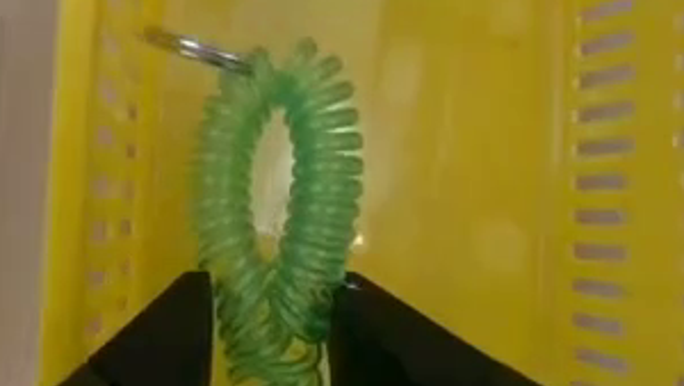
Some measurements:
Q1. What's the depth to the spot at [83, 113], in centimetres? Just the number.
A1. 9.5

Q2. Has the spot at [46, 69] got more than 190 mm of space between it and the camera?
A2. No.

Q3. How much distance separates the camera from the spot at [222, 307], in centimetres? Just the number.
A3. 10.3

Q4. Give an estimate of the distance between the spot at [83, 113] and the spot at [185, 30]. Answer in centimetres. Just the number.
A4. 5.9

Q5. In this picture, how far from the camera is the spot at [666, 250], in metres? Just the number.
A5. 0.143

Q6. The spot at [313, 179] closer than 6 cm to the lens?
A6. No.

